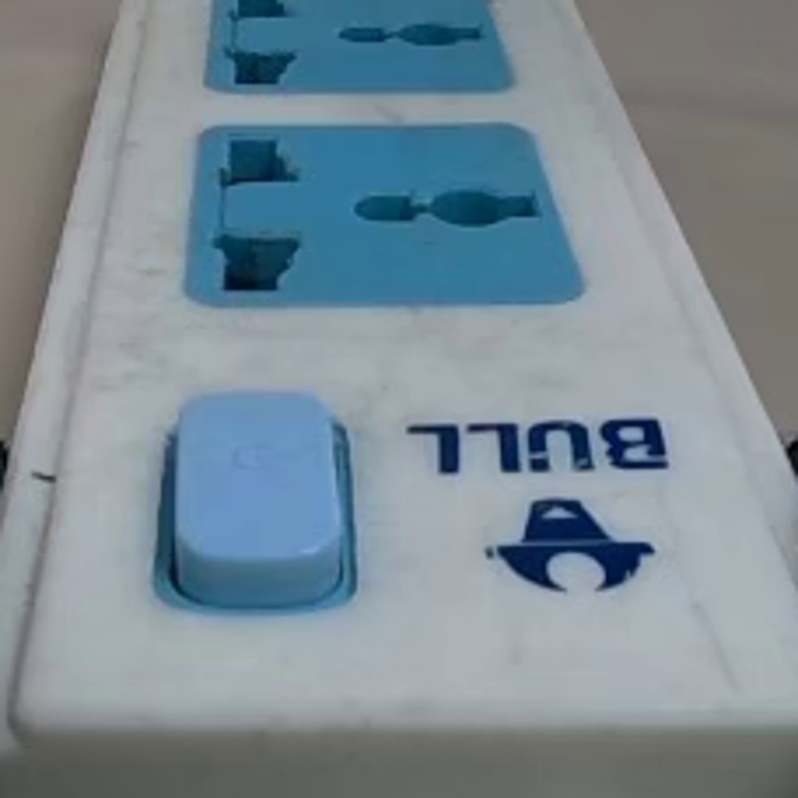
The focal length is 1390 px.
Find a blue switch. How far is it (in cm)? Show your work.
Position in the image: (253, 488)
Edge pixels: (169, 502), (344, 502)
Size in pixels = 344 - 169 = 175 px
Actual size ~ 1.1 cm
Depth = focal length * actual size / size in pixels = 1390 * 1.1 / 175 = 8.7 cm
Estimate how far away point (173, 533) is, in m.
0.09
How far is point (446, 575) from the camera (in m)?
0.09
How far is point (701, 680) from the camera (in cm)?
7.9
